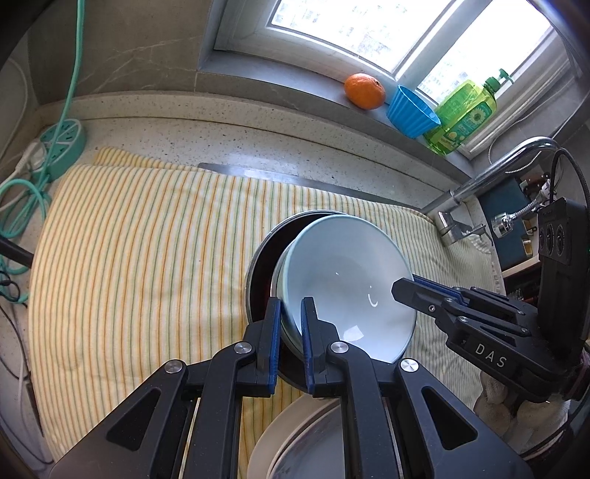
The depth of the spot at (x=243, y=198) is 9.6in.
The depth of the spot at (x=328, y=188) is 13.3in.
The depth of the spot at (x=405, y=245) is 12.2in.
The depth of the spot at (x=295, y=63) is 12.8in.
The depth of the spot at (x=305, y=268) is 5.8in.
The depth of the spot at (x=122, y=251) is 6.8in.
